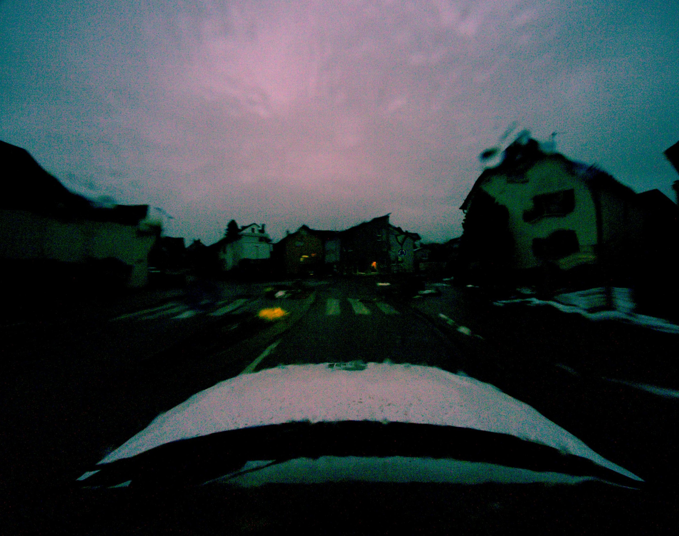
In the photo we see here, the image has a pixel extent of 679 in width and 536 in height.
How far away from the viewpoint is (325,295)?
13910 mm

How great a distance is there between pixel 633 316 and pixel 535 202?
13680 millimetres

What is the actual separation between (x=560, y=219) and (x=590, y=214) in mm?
1405

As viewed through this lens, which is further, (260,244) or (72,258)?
(260,244)

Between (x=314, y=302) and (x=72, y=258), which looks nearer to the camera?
(x=314, y=302)

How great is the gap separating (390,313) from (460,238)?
42.5 ft

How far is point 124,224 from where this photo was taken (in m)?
19.7

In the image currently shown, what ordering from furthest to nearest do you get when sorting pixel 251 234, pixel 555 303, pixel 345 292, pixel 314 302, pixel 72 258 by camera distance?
pixel 251 234 > pixel 72 258 > pixel 345 292 > pixel 314 302 > pixel 555 303

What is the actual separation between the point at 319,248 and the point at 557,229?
48.7 metres

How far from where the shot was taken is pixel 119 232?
19467 millimetres

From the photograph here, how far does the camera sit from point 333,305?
1004cm

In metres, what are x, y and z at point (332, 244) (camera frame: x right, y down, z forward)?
(-2.49, -4.43, 52.72)

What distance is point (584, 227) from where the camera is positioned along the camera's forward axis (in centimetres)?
1502

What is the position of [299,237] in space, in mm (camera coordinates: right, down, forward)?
(-10421, -6719, 59007)

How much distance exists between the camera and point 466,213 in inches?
717

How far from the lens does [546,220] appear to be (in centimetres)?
1659

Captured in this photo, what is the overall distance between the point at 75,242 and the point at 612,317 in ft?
93.7

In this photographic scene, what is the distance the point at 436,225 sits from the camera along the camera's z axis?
15255mm

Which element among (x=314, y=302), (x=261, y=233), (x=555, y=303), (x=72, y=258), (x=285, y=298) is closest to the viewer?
(x=555, y=303)

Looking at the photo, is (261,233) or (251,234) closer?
(251,234)

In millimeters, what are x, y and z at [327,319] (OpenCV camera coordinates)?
(-488, 1539, 7517)

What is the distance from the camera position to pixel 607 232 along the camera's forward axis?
1549cm

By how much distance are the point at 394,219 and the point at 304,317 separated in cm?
1008
